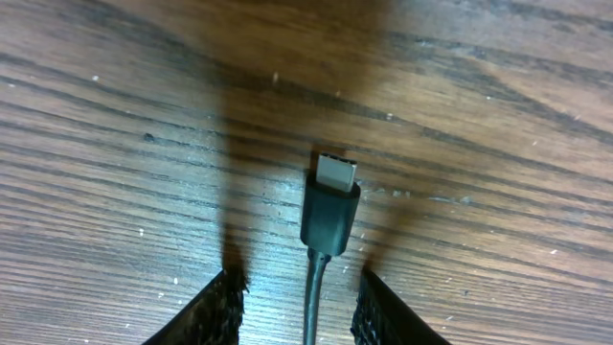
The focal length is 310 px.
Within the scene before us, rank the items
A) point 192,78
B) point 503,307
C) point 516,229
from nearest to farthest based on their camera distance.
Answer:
point 192,78 → point 516,229 → point 503,307

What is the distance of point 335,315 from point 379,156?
0.07 metres

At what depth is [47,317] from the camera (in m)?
0.11

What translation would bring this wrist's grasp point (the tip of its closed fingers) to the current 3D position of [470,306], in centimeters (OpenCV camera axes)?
(5.7, 1.1, 1.1)

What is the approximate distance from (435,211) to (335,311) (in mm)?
53

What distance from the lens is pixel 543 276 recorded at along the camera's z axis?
0.313 feet

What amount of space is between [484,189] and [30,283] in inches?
5.43

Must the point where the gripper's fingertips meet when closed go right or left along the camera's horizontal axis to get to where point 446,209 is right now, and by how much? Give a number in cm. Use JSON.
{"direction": "right", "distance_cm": 3.7}

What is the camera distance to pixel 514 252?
8.9 centimetres

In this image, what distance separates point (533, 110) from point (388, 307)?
0.05 m

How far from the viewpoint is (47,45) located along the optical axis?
0.06m

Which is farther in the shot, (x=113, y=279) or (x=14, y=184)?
(x=113, y=279)

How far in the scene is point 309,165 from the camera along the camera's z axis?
0.07 meters

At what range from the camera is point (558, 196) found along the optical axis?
0.251 ft

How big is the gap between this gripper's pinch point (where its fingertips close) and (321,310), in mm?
19

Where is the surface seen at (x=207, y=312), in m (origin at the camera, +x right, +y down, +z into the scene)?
(-0.021, 0.031, 0.067)

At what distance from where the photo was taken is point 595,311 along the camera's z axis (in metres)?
0.11

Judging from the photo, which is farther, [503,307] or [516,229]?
[503,307]

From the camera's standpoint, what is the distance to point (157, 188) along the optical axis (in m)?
0.08

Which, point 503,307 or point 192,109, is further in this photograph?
point 503,307

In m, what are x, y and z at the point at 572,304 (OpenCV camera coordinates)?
(0.091, 0.045, 0.104)

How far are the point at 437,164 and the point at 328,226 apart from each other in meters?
0.03

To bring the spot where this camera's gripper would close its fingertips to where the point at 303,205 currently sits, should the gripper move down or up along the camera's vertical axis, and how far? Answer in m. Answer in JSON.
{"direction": "up", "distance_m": 0.026}

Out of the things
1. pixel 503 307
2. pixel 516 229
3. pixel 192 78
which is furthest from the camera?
pixel 503 307

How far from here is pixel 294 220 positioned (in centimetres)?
8.2

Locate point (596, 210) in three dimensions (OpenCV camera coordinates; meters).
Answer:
(0.075, 0.010, 0.079)
